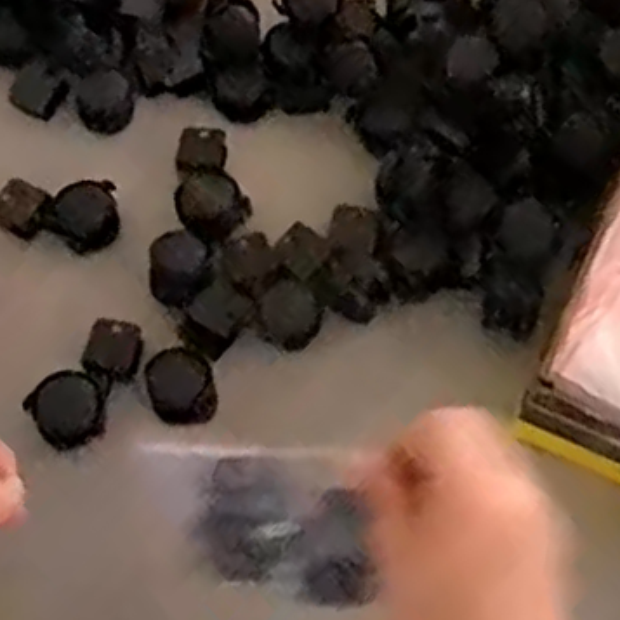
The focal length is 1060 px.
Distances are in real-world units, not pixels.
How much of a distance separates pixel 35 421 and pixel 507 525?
0.372m

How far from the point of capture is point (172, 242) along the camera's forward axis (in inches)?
28.35

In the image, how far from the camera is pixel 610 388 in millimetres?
687

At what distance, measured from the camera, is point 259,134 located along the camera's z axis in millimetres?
782

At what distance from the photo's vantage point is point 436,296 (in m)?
0.719

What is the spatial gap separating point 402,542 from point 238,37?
47.7 cm

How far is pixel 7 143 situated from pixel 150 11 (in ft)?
0.476

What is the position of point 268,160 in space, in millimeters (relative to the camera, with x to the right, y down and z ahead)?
(-30, -109, 769)

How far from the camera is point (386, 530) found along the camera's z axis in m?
0.420

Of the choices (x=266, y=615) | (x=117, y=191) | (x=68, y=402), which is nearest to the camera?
(x=266, y=615)

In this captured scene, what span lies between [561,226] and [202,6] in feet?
1.016

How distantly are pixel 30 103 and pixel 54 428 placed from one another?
0.259 meters

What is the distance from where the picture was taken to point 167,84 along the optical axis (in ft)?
2.596

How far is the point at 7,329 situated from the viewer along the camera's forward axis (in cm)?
71.6

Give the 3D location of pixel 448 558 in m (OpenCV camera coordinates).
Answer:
(0.051, 0.090, 0.406)

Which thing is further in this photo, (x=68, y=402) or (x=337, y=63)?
(x=337, y=63)

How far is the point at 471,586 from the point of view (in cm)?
40.2

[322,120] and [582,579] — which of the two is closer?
[582,579]

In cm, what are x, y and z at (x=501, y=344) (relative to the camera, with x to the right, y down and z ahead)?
(12.5, 2.2, 70.7)

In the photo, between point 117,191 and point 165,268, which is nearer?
point 165,268

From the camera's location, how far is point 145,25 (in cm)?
78.3

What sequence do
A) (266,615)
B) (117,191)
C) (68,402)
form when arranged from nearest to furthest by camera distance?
(266,615)
(68,402)
(117,191)

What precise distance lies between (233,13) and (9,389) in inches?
12.47
